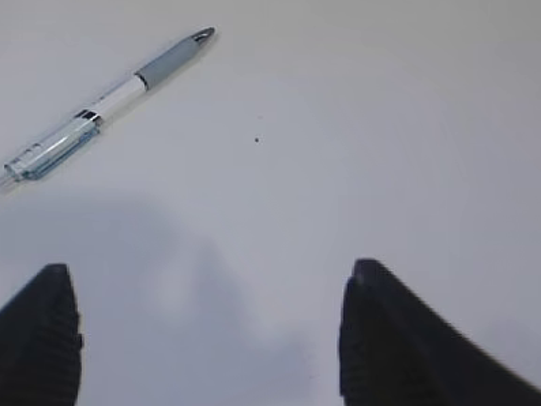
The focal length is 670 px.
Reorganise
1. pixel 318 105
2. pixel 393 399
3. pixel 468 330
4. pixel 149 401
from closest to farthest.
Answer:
pixel 393 399
pixel 149 401
pixel 468 330
pixel 318 105

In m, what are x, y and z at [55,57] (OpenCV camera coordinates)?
(-0.119, -0.080, 0.357)

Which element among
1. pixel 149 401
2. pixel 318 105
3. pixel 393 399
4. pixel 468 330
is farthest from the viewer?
pixel 318 105

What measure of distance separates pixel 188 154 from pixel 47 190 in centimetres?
7.4

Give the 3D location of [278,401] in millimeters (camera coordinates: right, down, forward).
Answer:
(3, 86, 304)

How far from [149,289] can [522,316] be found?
17.6cm

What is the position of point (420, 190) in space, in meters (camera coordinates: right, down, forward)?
(0.077, -0.007, 0.354)

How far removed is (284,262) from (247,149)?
63 mm

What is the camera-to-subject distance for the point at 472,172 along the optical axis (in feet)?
1.190

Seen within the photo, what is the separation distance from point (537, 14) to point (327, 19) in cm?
12.8

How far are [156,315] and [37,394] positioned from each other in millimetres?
219

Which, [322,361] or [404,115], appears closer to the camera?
[322,361]

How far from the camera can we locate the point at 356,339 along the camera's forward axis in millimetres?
115

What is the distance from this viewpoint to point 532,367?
32.6 cm

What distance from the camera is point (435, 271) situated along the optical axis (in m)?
0.338

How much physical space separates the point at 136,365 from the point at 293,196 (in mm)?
112

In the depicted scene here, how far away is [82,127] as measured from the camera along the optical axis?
33.3 cm

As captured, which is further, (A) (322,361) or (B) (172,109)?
(B) (172,109)

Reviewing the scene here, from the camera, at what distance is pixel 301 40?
1.259 feet

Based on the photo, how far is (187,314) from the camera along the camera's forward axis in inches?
12.31

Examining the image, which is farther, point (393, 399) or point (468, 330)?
point (468, 330)

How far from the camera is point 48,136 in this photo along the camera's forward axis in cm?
32.9

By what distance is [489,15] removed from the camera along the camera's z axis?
1.338ft
